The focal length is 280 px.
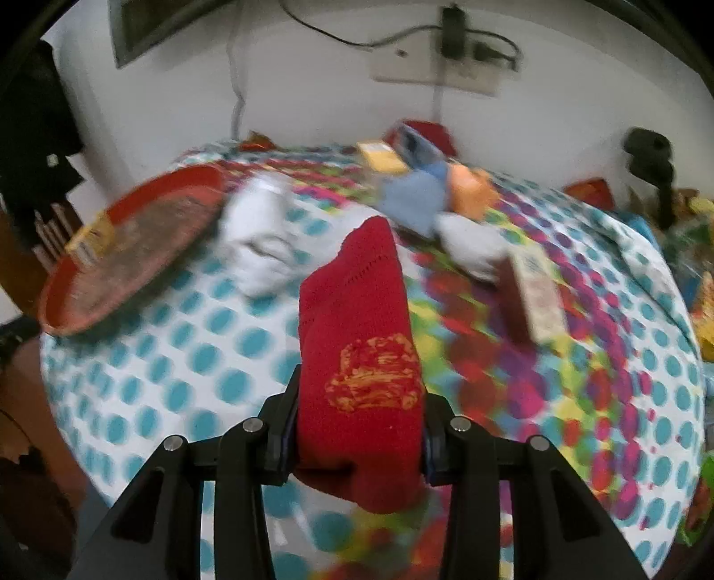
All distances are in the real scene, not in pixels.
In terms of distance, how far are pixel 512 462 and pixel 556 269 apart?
21.3 centimetres

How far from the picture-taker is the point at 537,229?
241 millimetres

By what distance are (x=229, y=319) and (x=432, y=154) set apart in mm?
233

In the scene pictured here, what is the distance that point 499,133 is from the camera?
287 millimetres

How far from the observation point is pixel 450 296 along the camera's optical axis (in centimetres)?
19.3

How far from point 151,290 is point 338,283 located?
19.4cm

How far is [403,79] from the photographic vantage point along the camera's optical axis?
0.277 m

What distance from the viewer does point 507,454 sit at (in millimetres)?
65

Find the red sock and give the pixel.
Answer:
(359, 357)

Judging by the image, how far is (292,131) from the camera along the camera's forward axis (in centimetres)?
40.0

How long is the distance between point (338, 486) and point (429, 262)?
179 mm

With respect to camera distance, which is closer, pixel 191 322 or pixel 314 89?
pixel 191 322

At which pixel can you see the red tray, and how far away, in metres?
(134,250), 0.270 metres

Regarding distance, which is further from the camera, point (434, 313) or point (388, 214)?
point (388, 214)

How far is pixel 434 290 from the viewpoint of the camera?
197mm

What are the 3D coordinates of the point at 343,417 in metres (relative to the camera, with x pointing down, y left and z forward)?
(0.035, 0.004, 0.077)

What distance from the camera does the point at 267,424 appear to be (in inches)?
3.09

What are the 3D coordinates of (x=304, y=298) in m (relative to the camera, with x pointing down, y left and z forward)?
(-0.002, 0.025, 0.132)

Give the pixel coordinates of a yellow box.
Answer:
(92, 239)

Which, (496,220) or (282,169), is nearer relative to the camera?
(496,220)
